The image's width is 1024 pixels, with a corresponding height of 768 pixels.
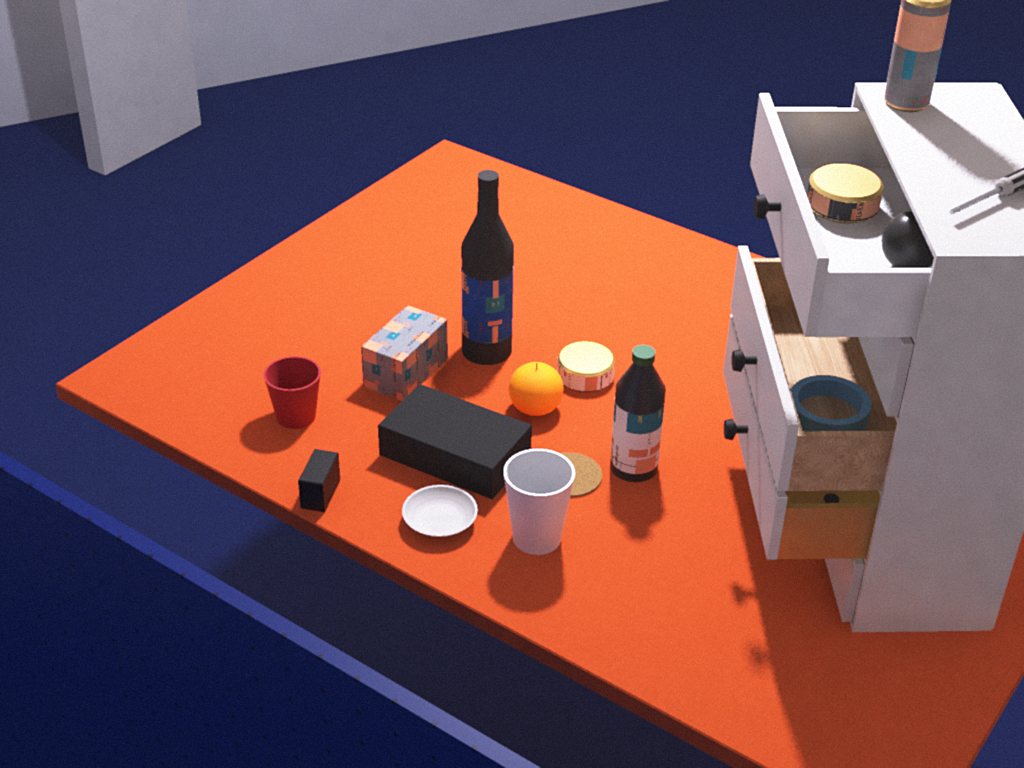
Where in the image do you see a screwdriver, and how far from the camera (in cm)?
(1000,188), 156.8 cm

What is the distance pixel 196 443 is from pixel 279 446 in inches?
4.54

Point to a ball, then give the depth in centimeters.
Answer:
(906,243), 161.0 centimeters

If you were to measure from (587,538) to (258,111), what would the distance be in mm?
3189

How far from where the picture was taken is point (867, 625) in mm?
1809

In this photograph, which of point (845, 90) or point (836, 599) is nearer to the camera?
point (836, 599)

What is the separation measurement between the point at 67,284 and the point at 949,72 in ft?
9.854

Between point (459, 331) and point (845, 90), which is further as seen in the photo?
point (845, 90)

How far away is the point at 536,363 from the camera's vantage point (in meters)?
2.099

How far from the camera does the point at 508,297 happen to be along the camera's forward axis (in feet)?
7.132

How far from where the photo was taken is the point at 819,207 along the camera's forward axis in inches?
68.18

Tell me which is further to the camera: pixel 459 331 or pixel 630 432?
pixel 459 331

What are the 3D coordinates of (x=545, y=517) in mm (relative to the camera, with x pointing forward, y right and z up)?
(1863, 42, -166)

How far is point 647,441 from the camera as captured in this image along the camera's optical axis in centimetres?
198.5

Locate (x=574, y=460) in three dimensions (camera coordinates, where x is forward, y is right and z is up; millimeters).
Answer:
(2054, 86, -105)

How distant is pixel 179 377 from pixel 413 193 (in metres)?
0.622

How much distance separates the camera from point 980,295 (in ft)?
4.975

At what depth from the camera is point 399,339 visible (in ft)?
7.063

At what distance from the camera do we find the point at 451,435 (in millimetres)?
2013
